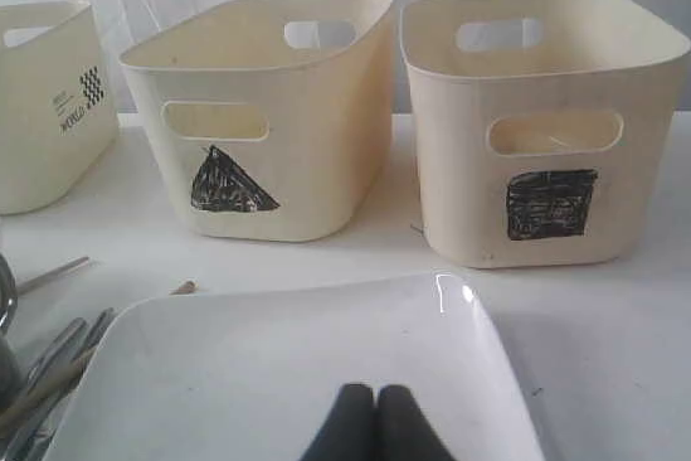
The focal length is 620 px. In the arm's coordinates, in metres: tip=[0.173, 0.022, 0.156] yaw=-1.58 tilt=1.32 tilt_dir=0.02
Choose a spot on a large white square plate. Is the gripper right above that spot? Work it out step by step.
Large white square plate: at (283, 388)
Going straight down, the gripper lands: below the picture
Error right in the picture ≈ -0.056 m
Error up in the picture ≈ 0.151 m
Picture right, in the arm's axes = (cos(yaw), sin(yaw)) = (cos(-1.58), sin(-1.58)) = (-0.009, -1.000)
Picture up, in the arm's axes = (-sin(yaw), cos(yaw)) = (1.000, -0.009)
Move = error right × picture right + error up × picture up = -0.056 × (-0.009, -1.000) + 0.151 × (1.000, -0.009) = (0.152, 0.055) m
Goal = tip + move = (0.173, 0.022) + (0.152, 0.055) = (0.325, 0.077) m
Distance to move = √(0.152² + 0.055²) = 0.162 m
Lined up (within 0.02 m)? 0.162 ≥ 0.02, so no
